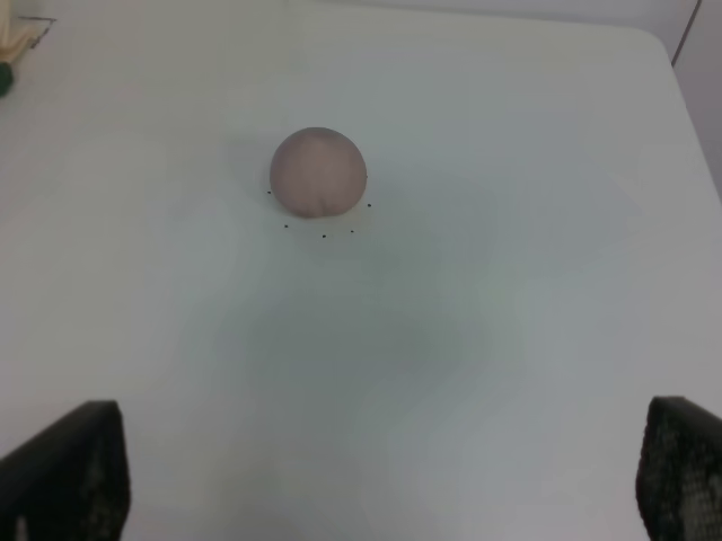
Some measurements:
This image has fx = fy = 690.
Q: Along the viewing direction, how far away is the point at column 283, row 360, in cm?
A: approx. 42.3 centimetres
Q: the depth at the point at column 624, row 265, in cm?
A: approx. 48.6 centimetres
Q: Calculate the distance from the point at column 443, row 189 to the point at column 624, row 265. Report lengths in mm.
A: approx. 141 millimetres
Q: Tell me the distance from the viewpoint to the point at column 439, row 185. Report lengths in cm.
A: approx. 53.1 centimetres
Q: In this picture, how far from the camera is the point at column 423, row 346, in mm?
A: approx. 435 millimetres
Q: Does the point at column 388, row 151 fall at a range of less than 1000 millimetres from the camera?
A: yep
